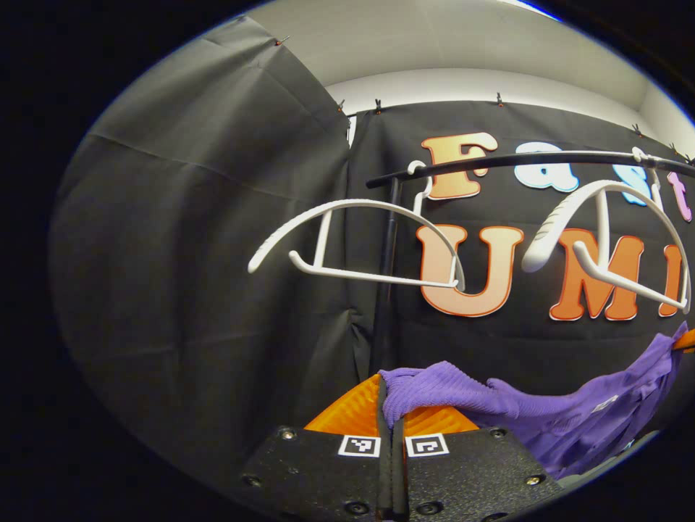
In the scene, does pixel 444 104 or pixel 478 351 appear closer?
pixel 478 351

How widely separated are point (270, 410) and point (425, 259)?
66.1 cm

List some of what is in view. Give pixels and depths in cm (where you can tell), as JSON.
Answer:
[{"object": "garment", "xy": [566, 414]}, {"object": "thin dark rail", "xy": [508, 161], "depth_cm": 19.5}, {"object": "dark upright post", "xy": [385, 290], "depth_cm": 28.4}]

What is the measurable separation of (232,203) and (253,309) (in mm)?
257

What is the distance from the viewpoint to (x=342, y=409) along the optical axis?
0.301 feet

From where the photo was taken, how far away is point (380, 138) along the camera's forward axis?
0.819 metres

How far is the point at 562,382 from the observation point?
35.5 centimetres

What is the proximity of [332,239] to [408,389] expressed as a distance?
0.659 metres

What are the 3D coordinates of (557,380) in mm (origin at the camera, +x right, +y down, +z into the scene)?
(582, 407, 370)

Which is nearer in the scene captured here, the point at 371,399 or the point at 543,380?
the point at 371,399

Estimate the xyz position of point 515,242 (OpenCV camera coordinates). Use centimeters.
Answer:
(46.8, -6.3, 52.5)

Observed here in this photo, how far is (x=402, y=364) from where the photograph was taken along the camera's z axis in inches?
26.31

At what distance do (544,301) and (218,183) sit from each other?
854 millimetres

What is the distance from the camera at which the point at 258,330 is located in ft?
1.547

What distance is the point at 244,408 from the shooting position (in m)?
0.380

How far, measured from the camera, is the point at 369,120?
87.0 cm

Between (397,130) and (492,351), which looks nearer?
(492,351)

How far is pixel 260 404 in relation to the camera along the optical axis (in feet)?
1.383
